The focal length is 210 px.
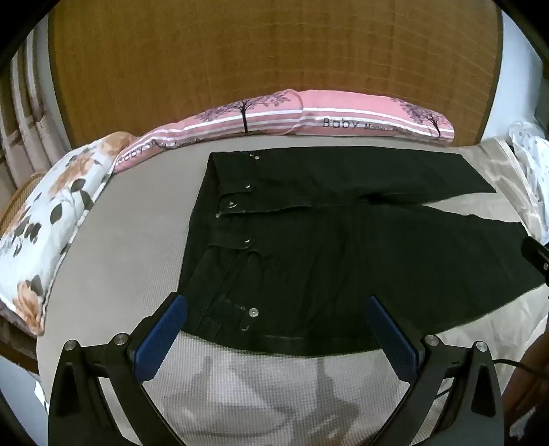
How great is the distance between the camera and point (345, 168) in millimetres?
381

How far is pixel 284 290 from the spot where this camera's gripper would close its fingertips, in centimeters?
10.1

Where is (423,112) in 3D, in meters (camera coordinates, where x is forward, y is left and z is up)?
(0.476, -0.493, 0.402)

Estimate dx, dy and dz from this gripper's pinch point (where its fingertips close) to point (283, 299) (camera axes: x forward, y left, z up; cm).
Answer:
(9.0, -1.1, -3.4)

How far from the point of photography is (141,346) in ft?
0.210

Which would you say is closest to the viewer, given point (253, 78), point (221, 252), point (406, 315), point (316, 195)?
point (406, 315)

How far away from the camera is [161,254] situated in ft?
0.927

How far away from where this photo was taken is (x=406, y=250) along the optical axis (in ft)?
0.828

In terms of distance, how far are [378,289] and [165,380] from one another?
0.864 ft

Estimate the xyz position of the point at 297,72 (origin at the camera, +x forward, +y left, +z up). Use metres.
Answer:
(0.510, -0.076, 0.501)

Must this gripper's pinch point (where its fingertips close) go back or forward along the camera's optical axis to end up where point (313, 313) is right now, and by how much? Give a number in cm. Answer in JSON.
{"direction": "forward", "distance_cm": 7.9}

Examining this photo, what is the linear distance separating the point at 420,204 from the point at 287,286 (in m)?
0.289

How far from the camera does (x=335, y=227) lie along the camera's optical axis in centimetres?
28.0

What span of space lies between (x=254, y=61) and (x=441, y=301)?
2.366ft

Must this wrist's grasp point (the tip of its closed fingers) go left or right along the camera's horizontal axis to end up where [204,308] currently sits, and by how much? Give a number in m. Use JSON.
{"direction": "left", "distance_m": 0.074}

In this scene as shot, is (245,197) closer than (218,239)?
No

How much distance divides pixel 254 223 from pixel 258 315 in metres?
0.130

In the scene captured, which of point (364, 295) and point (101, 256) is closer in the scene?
point (364, 295)

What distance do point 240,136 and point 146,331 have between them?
522mm

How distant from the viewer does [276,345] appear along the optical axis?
191mm

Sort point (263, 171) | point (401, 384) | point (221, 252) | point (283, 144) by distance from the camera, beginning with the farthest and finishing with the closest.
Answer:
point (283, 144) > point (263, 171) > point (221, 252) > point (401, 384)

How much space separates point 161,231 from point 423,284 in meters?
0.393

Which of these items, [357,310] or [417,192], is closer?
[357,310]

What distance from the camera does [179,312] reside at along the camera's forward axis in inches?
3.97

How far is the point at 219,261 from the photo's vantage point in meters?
0.251

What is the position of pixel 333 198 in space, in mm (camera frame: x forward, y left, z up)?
(314, -93, 57)

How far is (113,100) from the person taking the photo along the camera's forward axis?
0.490 metres
